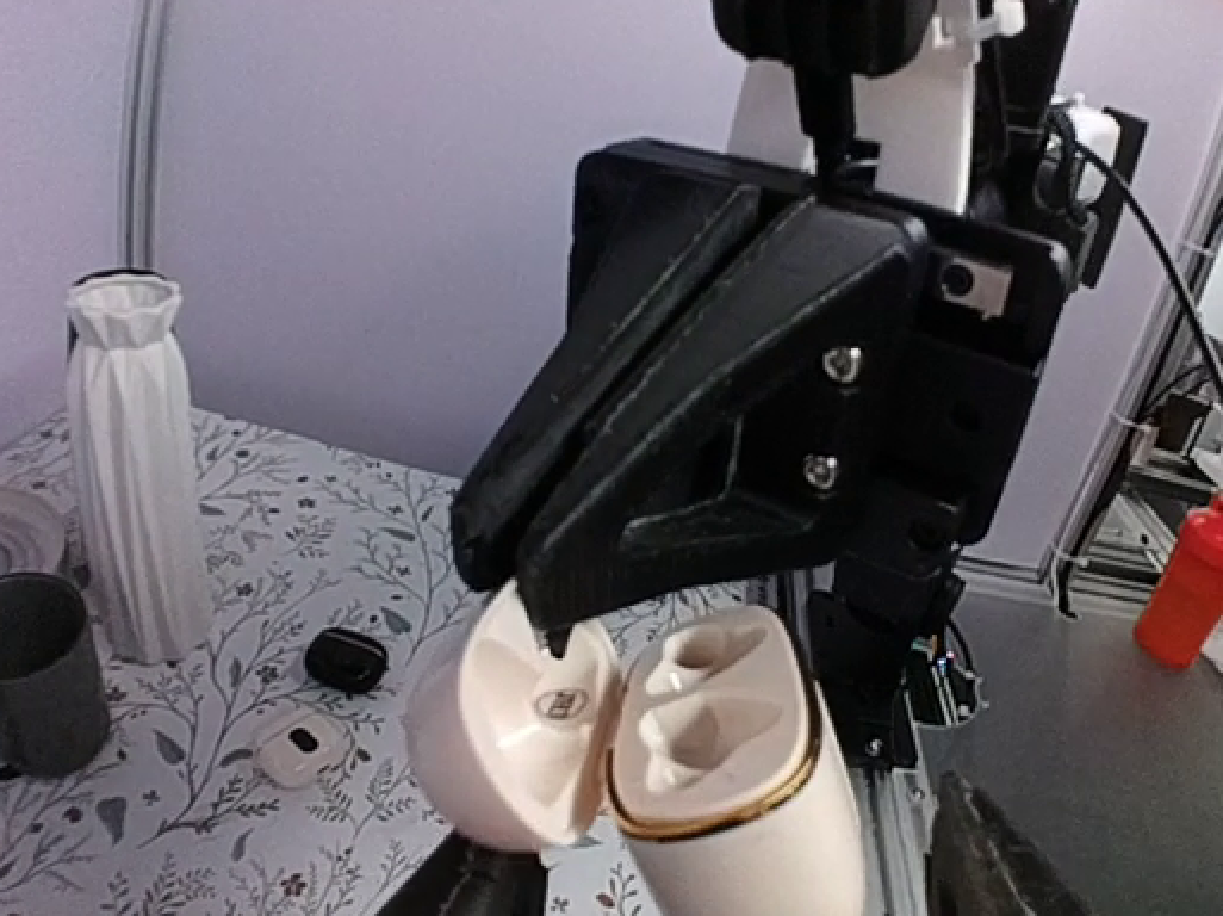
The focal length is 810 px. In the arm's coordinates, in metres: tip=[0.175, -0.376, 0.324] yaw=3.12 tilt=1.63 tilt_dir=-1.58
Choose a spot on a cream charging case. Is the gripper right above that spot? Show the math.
Cream charging case: pixel (711, 752)
Where the gripper would land: (735, 824)
Gap right in the picture ≈ -0.009 m
Gap up in the picture ≈ -0.010 m, ignoring height (the point only appears above the landing spot because of the viewpoint)
Picture right, in the arm's axes = (cos(yaw), sin(yaw)) = (cos(3.12), sin(3.12)) = (-1.000, 0.022)
Picture up, in the arm's axes = (-sin(yaw), cos(yaw)) = (-0.022, -1.000)
Move = gap right * picture right + gap up * picture up = -0.009 * (-1.000, 0.022) + (-0.010) * (-0.022, -1.000) = (0.009, 0.010) m
Goal = tip + move = (0.175, -0.376) + (0.009, 0.010) = (0.184, -0.366) m
Length of the move = sqrt(0.009^2 + 0.010^2) = 0.013 m
Lined up (within 0.02 m)? 0.013 < 0.02, so yes
